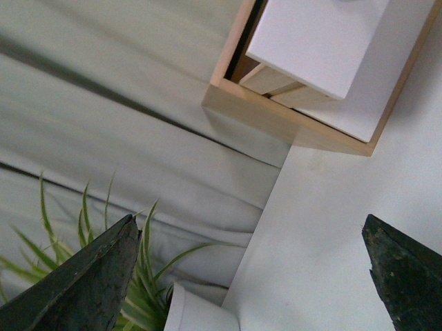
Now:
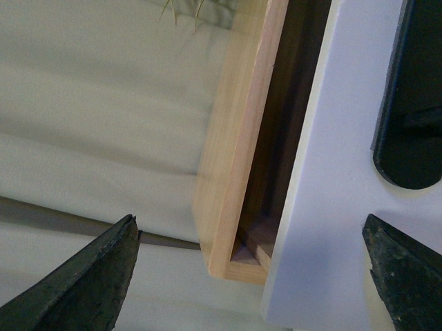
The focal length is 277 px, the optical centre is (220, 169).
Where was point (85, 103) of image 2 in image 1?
[138, 13]
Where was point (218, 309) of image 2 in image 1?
[209, 186]
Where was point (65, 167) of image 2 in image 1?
[118, 57]
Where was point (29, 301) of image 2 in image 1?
on the gripper
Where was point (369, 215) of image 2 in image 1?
on the gripper
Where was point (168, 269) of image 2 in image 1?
[178, 146]
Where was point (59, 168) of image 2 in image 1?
[113, 57]
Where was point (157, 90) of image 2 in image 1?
[192, 13]
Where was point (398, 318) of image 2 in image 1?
on the gripper
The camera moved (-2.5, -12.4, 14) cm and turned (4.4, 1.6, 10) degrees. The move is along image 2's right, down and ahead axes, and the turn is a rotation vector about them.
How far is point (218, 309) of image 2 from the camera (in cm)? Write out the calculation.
Same point in image 1: (209, 186)
Lens distortion: small
With the camera's turn undone = (209, 186) rotated by (-4.4, -1.6, -10) degrees = (206, 210)
Parallax in y = 210 - 309 = -99 px
Pixels from centre = 210 - 169 = 41 px
Depth = (focal length × move down - pixels from centre × move ahead) / parallax = (277 × (-12.4) - 41 × 14) / (-99) = (-3434.8 - 574) / (-99) = -4008.8 / (-99) = 40.5 cm
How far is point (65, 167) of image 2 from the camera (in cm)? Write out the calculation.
Same point in image 1: (118, 57)
Lens distortion: small
With the camera's turn undone = (118, 57) rotated by (-4.4, -1.6, -10) degrees = (96, 99)
Parallax in y = 99 - 167 = -68 px
Pixels from centre = 99 - 169 = -70 px
Depth = (focal length × move down - pixels from centre × move ahead) / parallax = (277 × (-12.4) - (-70) × 14) / (-68) = (-3434.8 - (-980)) / (-68) = -2454.8 / (-68) = 36.1 cm
